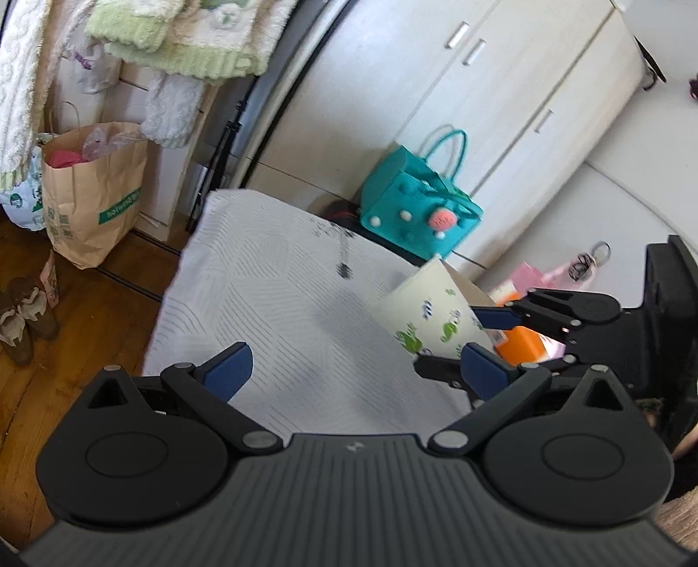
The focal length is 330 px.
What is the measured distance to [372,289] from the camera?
14.51 inches

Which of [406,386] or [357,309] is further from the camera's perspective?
[357,309]

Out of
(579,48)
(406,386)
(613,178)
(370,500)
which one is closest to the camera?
(370,500)

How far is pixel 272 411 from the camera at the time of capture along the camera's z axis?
198 millimetres

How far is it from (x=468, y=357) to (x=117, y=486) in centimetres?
13.6

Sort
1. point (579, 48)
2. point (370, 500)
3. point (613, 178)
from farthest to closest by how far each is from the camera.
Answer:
point (613, 178)
point (579, 48)
point (370, 500)

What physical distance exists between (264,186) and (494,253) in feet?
3.066

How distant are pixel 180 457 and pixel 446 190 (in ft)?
2.708

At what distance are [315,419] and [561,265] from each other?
113.4 cm

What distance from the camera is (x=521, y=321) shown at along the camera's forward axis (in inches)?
8.97

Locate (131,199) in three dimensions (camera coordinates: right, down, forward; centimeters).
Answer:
(-62.0, -19.7, 74.5)

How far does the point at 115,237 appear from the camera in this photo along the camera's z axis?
28.66 inches

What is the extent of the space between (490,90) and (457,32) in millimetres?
207

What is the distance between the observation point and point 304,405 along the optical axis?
216 mm

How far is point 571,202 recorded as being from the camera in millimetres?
1049

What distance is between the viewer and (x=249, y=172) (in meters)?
0.651

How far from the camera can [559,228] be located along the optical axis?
3.526 ft

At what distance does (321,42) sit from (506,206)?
2.778ft

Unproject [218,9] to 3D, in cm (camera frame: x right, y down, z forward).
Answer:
(-20.2, -39.0, 33.9)

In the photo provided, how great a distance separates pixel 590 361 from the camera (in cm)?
14.7

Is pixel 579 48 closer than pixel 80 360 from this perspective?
No

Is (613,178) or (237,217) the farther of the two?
(613,178)

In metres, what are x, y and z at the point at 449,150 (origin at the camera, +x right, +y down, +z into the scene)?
(0.291, -0.358, 0.903)
